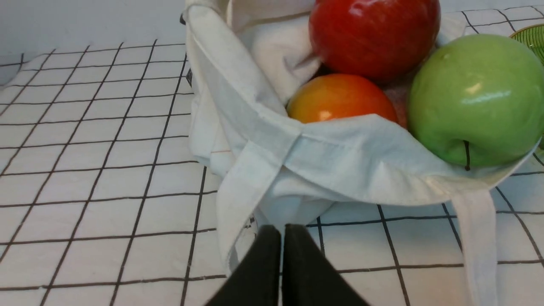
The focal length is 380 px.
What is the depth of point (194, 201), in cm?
30.9
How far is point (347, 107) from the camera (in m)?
0.215
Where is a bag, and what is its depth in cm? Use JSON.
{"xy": [291, 166], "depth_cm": 20.1}
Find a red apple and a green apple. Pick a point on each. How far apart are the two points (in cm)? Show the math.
Red apple: pixel (372, 35), depth ≈ 21.9 cm
Green apple: pixel (477, 98), depth ≈ 20.2 cm
Gap in the image plane ≈ 6.3 cm
Depth gap = 21.9 − 20.2 = 1.7 cm
Distance = √(gap in the image plane² + depth gap²) = √(6.3² + 1.7²) = 6.5 cm
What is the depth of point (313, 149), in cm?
19.7
